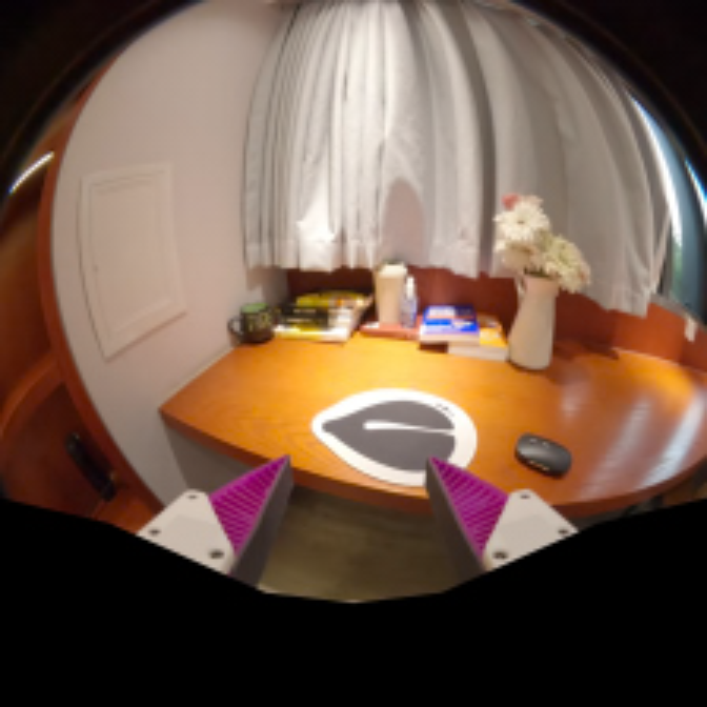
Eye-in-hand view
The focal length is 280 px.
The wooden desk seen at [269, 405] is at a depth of 50 cm.
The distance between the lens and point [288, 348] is 71 cm.
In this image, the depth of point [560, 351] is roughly 62 cm.
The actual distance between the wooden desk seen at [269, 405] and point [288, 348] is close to 23 cm.
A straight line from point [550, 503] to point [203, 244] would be 84 cm long.
